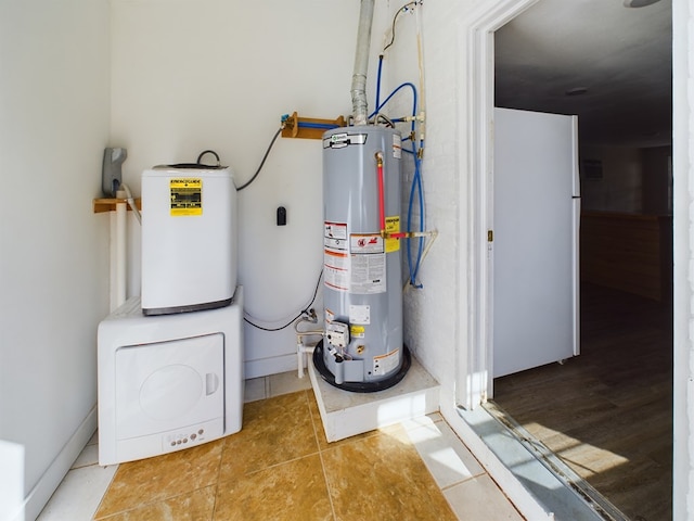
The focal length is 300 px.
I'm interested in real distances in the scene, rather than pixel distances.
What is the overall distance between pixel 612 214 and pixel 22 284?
570 centimetres

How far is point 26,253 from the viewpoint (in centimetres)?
118

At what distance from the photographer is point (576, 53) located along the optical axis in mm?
2287

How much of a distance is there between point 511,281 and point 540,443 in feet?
3.00

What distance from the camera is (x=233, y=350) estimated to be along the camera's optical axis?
154cm

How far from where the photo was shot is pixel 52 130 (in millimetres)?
1316

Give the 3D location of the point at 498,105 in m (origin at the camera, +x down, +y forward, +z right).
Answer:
(-1.79, 3.47, 1.75)

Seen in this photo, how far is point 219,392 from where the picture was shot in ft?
5.02

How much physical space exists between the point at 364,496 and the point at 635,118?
5770 millimetres

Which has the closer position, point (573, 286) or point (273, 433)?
point (273, 433)

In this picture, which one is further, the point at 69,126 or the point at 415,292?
the point at 415,292

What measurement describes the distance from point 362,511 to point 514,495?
0.62 meters

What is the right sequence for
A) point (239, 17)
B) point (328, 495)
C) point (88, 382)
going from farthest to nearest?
1. point (239, 17)
2. point (88, 382)
3. point (328, 495)

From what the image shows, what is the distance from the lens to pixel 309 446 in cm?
151

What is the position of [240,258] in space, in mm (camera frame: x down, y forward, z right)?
(-11, 2076, -739)

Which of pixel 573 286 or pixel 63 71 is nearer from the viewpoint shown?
pixel 63 71

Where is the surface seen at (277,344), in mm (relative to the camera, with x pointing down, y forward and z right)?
(613, 2189, -510)

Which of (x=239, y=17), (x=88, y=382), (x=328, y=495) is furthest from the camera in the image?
(x=239, y=17)

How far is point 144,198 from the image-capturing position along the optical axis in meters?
1.42

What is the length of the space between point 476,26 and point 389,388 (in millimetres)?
1884

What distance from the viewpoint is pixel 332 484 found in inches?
51.4

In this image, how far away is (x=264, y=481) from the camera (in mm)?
1328

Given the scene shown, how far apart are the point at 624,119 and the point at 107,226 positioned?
6.15 m
